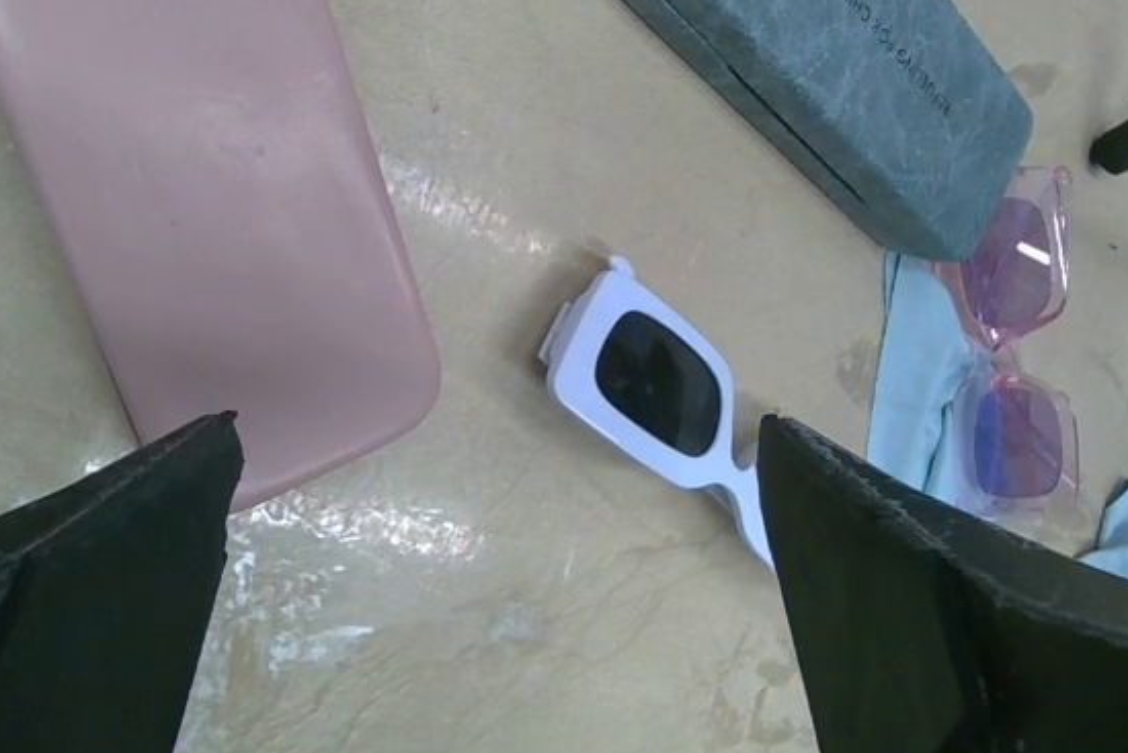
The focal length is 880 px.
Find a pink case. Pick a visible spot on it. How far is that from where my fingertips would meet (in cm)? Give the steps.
Where the fingertips would meet: pixel (497, 431), depth ≈ 14.8 cm
Pink case: pixel (156, 95), depth ≈ 17.8 cm
Ahead = object depth - fingertip depth = 17.8 - 14.8 = 3.0 cm
Right of the fingertips ≈ -7.1 cm
Down from the fingertips ≈ -6.3 cm
Distance = sqrt(ahead^2 + right^2 + down^2) = sqrt(3.0^2 + (-7.1)^2 + (-6.3)^2) = 10.0 cm
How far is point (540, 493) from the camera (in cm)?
27.0
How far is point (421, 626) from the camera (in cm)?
25.5
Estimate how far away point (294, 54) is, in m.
0.192
